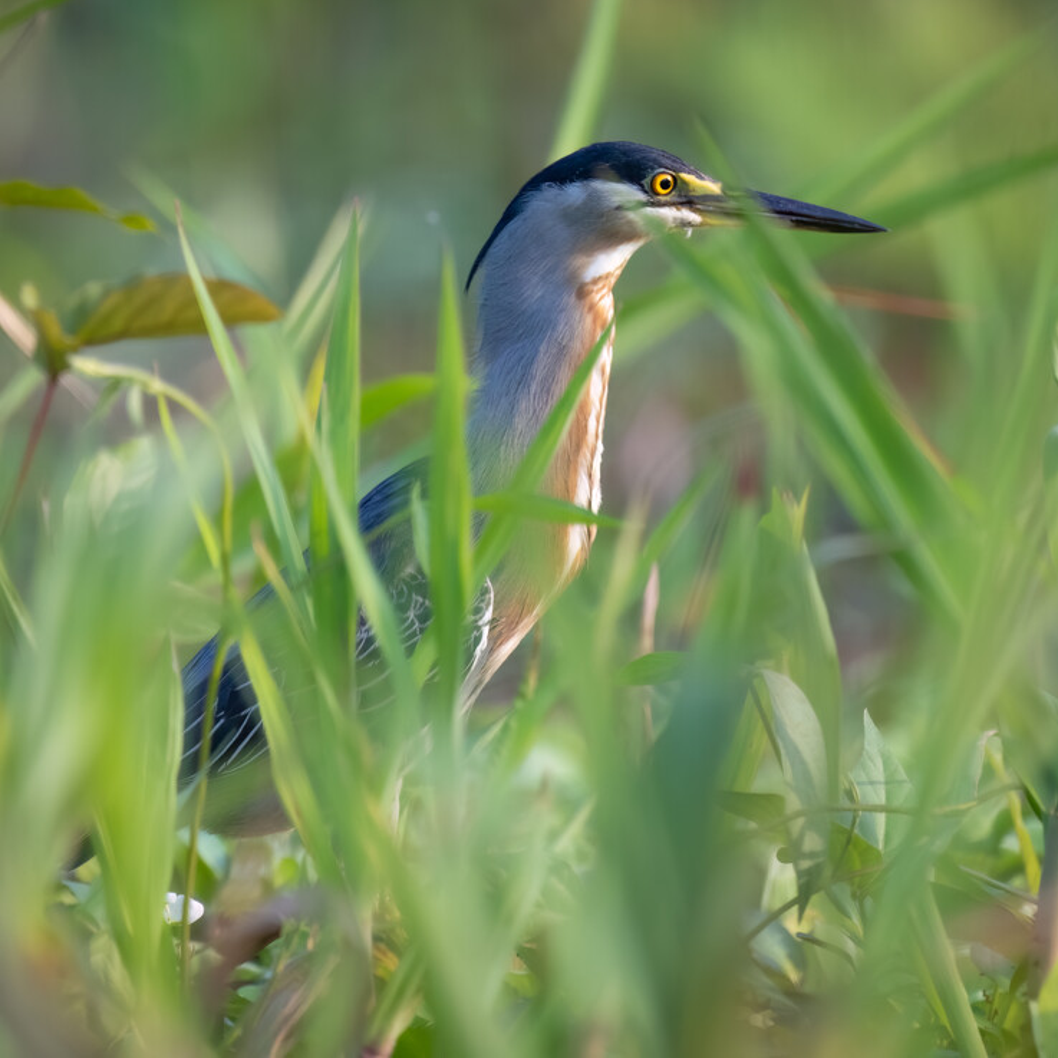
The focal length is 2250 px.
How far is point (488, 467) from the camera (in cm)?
83.4
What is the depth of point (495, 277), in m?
0.900
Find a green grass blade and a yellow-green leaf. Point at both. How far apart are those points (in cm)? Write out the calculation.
Green grass blade: pixel (345, 470), depth ≈ 62.8 cm
Yellow-green leaf: pixel (39, 198), depth ≈ 72.7 cm
Difference in the image plane ≈ 13.8 cm
Depth difference = 72.7 - 62.8 = 9.9 cm
Straight-line distance = √(difference in the image plane² + depth difference²) = √(13.8² + 9.9²) = 17.0 cm
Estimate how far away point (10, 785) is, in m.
0.540
